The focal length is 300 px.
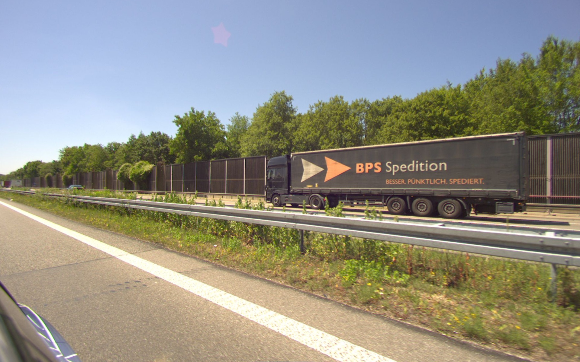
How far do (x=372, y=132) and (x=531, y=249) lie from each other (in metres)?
31.0

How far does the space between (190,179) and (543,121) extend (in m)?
43.3

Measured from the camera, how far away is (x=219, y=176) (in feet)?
141

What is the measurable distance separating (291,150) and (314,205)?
643 inches

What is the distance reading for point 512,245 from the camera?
12.0ft

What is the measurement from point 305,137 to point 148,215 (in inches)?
938

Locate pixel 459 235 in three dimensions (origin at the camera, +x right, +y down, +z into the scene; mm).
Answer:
(2302, 714, 4002)

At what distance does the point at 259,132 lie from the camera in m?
39.0

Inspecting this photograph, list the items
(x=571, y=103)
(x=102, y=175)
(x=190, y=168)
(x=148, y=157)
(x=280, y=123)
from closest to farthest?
(x=571, y=103) < (x=280, y=123) < (x=190, y=168) < (x=148, y=157) < (x=102, y=175)

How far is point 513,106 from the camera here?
20819 mm

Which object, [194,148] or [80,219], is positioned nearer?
[80,219]

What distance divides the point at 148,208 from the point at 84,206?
863 centimetres

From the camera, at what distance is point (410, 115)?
24.8 metres

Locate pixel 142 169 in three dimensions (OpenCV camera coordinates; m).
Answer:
(-28.43, -1.96, 59.71)

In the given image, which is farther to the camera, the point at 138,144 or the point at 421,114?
the point at 138,144

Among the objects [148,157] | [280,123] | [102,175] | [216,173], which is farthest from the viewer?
[102,175]

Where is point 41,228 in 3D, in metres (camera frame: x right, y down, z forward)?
(-8.33, 1.61, 10.29)

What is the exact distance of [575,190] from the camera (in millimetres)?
11946

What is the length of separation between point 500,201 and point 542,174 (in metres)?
1.93

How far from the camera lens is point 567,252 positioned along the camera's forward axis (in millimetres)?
3275

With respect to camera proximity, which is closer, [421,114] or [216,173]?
[421,114]

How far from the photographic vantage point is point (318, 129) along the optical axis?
34.6m

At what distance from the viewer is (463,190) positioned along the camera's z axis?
1456 centimetres
